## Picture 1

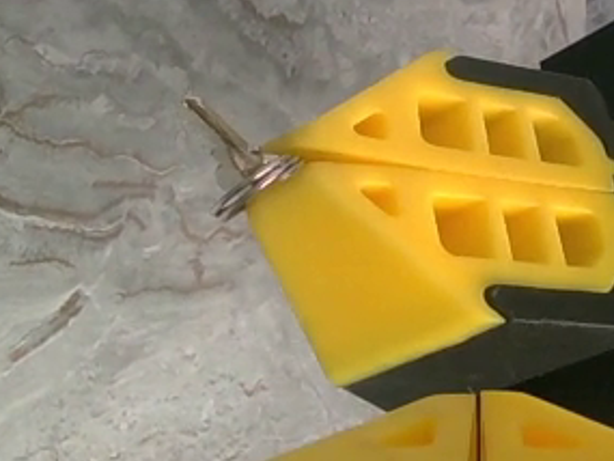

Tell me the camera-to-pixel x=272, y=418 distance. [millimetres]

310 millimeters

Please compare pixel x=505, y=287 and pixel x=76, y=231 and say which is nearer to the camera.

pixel x=505, y=287

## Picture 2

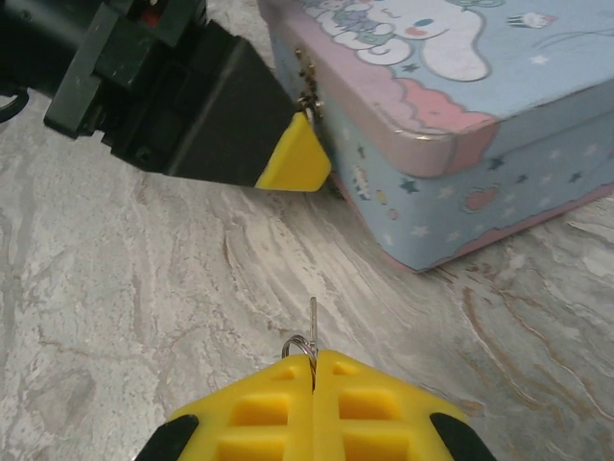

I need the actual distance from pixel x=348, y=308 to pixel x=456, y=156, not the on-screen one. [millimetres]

92 millimeters

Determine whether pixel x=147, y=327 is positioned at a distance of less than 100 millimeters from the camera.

no

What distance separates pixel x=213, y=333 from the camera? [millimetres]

187 millimeters

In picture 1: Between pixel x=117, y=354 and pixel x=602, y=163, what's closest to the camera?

pixel x=602, y=163

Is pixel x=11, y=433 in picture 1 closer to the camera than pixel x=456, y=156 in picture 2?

no

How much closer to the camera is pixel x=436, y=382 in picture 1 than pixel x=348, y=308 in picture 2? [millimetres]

29 millimeters

